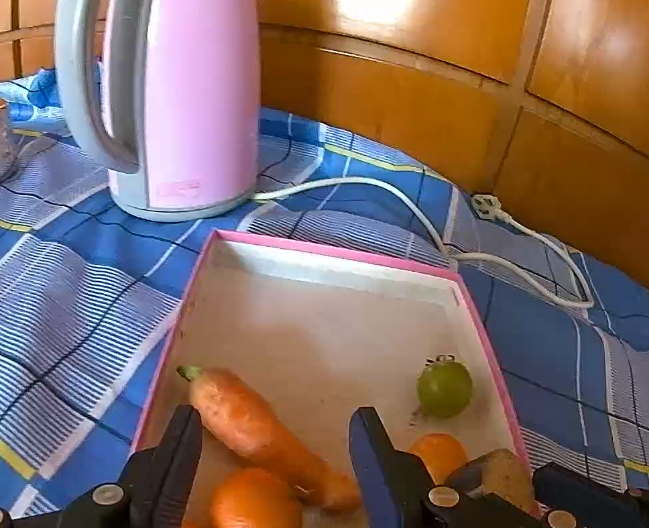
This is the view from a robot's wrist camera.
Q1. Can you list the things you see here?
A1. I see a kettle, a white cable, a shallow box holding a carrot and several round fruits or vegetables, a checked cloth and black gripper fingers.

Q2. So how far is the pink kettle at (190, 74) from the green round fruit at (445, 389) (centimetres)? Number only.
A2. 27.0

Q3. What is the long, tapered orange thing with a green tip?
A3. It is a carrot.

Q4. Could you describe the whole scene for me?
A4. A shallow box with a pink rim sits on a blue checked cloth, holding a carrot, a small green fruit, some orange round items and a brownish one. A pink kettle and a white cable are behind it, against a shiny orange-brown tiled wall. Black gripper fingers reach in from the bottom of the view.

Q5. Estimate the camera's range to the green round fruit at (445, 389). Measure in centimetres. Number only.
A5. 21.2

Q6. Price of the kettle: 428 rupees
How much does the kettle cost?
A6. 428 rupees

